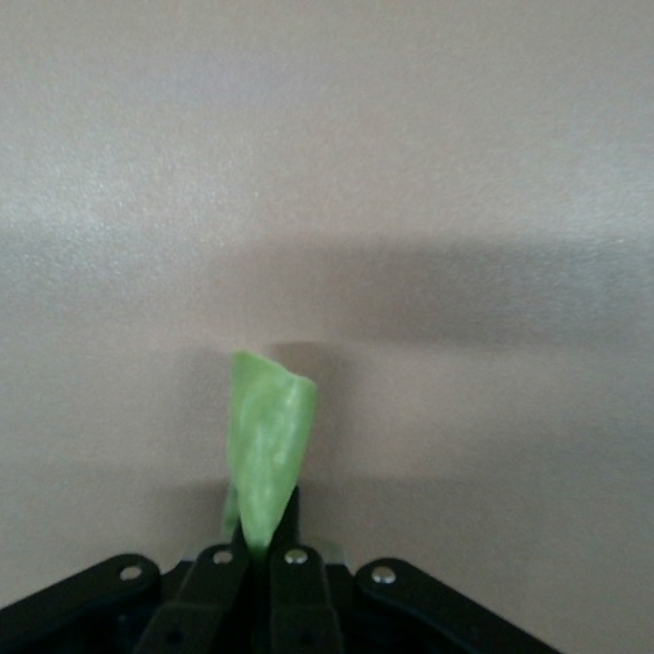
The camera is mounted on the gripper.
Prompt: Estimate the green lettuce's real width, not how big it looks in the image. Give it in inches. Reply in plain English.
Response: The span of the green lettuce from edge to edge is 0.8 inches.

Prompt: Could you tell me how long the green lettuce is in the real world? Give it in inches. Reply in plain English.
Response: In real life, the green lettuce is about 1.8 inches long.

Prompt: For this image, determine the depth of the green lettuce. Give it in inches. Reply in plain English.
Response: The camera sees the green lettuce at a depth of 5.0 inches.

